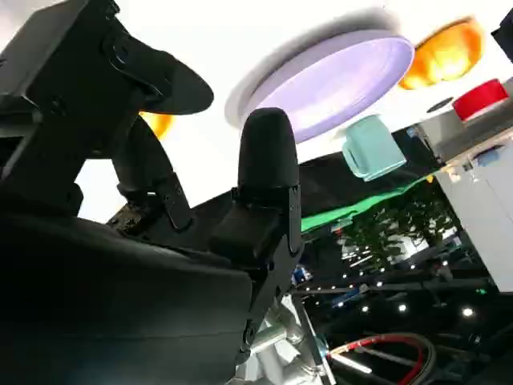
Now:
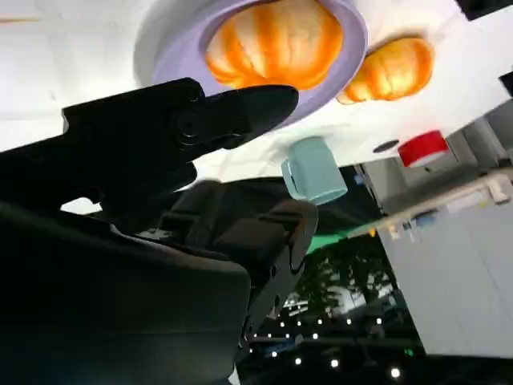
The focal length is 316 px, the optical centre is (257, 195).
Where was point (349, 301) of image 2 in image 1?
[411, 247]
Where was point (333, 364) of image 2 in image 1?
[401, 309]
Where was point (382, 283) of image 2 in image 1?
[445, 226]
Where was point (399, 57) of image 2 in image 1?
[449, 48]
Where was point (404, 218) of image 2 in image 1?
[464, 159]
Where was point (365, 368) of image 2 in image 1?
[434, 310]
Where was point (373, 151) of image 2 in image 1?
[427, 111]
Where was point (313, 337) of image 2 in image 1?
[378, 285]
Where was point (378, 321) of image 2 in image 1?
[444, 263]
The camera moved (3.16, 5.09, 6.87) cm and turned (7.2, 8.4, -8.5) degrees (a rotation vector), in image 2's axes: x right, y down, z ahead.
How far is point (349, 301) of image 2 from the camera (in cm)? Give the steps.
Match in image 1: (411, 247)
Lens distortion: small
Corrected for the turn = (411, 247) rotated by (-7.2, -8.4, 8.5) degrees = (349, 303)
Parallax in y = 303 − 301 = 2 px, too small to triangulate
Depth by eye ≈ 424.5 cm
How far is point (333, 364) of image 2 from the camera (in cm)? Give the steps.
Match in image 1: (401, 309)
Lens distortion: small
Corrected for the turn = (401, 309) rotated by (-7.2, -8.4, 8.5) degrees = (334, 366)
Parallax in y = 366 − 364 = 2 px, too small to triangulate
Depth by eye ≈ 457.3 cm
